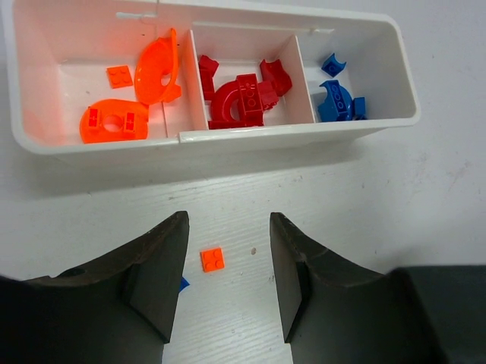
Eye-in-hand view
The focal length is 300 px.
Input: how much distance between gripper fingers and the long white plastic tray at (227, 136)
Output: Roughly 5.8 cm.
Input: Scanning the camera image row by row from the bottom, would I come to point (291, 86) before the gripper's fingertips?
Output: No.
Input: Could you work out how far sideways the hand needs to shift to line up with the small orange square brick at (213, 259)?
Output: Should be 1.9 cm left.
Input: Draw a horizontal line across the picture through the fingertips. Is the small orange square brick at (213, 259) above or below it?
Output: The small orange square brick at (213, 259) appears below the fingertips in the picture.
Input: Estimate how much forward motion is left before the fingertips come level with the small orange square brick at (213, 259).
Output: Close to 1.9 cm.
